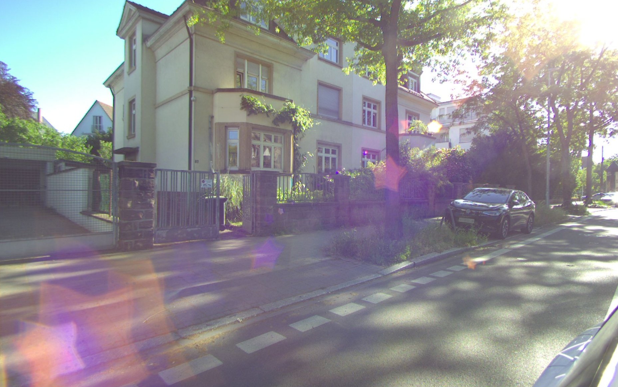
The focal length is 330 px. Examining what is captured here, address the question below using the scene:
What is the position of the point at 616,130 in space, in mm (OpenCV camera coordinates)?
(28919, -5654, 31382)

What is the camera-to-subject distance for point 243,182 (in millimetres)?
10229

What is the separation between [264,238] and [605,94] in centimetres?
3636

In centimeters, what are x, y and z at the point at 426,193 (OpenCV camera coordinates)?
(573, 0, 1613)

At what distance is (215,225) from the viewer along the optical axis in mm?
8468

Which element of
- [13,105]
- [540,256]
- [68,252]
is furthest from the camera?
[13,105]

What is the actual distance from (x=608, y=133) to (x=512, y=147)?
14.5 metres

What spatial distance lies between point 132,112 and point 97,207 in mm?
9523

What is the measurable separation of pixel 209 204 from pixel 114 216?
84.8 inches

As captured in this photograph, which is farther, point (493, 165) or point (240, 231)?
point (493, 165)

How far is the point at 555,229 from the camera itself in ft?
43.1

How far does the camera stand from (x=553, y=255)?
798cm

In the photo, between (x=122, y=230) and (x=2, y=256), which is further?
(x=122, y=230)

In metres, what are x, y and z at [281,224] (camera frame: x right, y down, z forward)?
(-0.81, 0.88, 9.70)

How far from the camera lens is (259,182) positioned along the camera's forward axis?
30.4 feet

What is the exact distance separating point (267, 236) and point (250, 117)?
6.10 meters

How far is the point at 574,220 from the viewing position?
56.2 ft

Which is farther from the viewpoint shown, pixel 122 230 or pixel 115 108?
pixel 115 108

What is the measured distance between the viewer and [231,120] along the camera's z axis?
13.3 m

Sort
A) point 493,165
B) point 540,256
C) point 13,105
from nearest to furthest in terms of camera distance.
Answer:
point 540,256 < point 493,165 < point 13,105

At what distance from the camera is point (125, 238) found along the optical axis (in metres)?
6.83

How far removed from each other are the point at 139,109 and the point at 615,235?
65.1ft

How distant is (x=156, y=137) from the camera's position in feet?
52.5
